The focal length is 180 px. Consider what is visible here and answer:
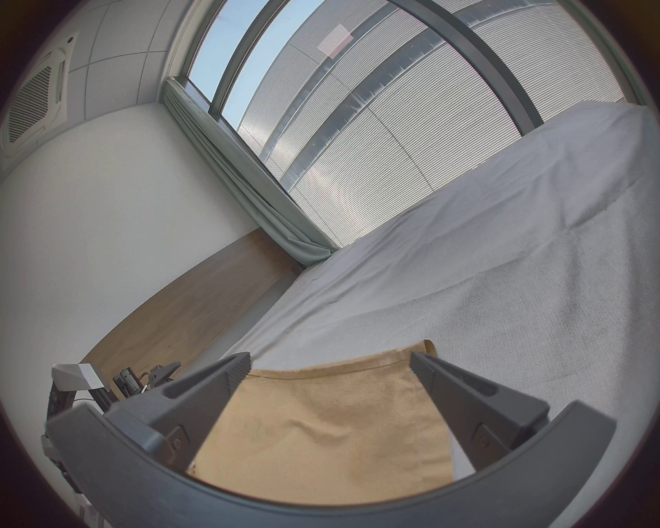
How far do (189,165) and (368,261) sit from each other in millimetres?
1535

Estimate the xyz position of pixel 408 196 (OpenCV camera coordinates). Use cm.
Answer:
(43.1, -37.0, 87.9)

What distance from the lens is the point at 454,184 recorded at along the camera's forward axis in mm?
564

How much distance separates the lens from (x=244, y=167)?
1032mm

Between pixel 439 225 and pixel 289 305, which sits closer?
pixel 439 225

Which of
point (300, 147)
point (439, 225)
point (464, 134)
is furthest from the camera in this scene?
point (300, 147)

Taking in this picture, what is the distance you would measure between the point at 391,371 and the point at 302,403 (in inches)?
5.10

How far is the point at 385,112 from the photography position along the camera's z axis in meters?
0.700

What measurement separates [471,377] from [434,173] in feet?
3.259

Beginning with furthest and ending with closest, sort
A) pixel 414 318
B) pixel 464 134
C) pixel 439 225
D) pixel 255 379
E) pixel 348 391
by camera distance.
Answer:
1. pixel 464 134
2. pixel 439 225
3. pixel 255 379
4. pixel 414 318
5. pixel 348 391

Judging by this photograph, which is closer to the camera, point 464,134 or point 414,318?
point 414,318

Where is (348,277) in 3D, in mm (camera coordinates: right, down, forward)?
(60, 39, 550)

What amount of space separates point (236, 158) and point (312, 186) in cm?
57.2

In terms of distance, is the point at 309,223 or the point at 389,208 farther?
the point at 309,223

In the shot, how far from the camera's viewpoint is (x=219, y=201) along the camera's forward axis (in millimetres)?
1151

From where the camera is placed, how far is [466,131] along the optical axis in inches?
22.91

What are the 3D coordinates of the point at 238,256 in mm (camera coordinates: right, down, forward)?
(-584, -54, 1078)

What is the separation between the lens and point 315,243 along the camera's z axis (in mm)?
1167

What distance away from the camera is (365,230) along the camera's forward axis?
108.3 centimetres

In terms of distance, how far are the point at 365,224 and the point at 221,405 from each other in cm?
108.8

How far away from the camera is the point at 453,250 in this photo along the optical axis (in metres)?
0.268

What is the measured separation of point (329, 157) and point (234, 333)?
113.6cm

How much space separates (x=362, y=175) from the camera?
92.1 centimetres
